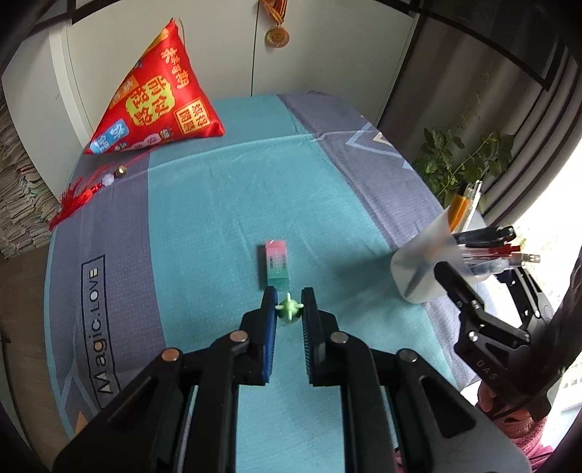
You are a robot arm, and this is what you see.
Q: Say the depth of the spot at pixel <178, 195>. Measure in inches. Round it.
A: 9
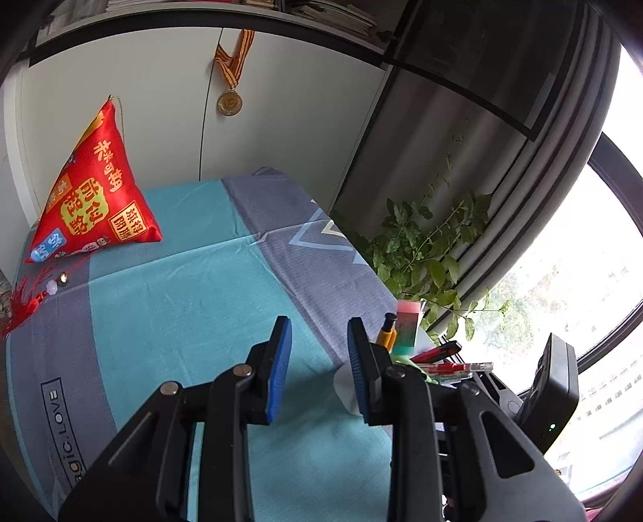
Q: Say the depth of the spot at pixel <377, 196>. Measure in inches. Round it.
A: 34
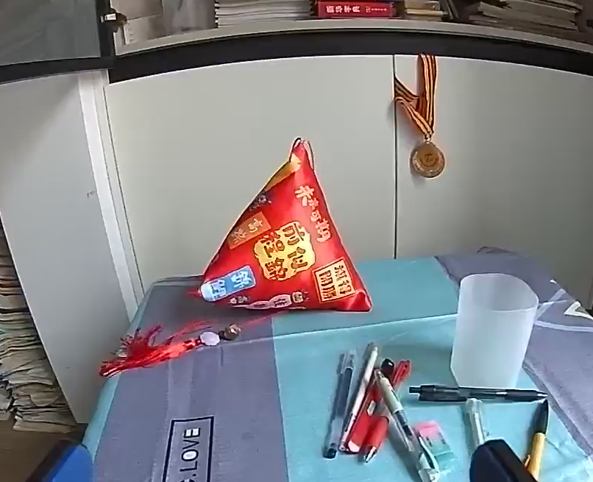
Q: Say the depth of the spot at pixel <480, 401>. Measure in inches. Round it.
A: 14
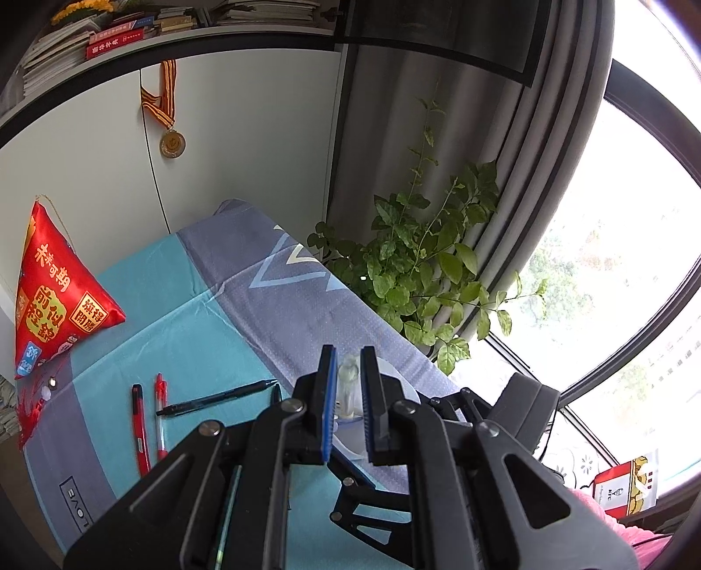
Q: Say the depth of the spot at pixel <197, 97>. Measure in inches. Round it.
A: 16
